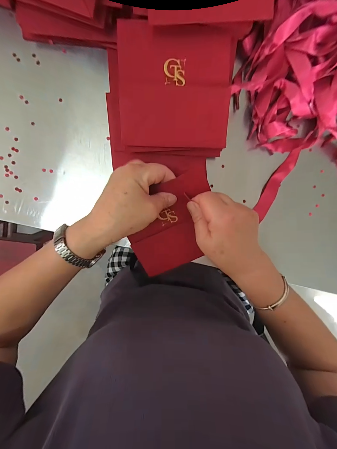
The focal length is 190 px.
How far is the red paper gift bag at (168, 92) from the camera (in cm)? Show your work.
Edge pixels: (167, 26), (167, 148)
True span ≈ 15.9 cm
Apparent span = 148 - 26 = 122 px
Distance = focal length * true span / apparent span = 190 * 15.9 / 122 = 24.8 cm
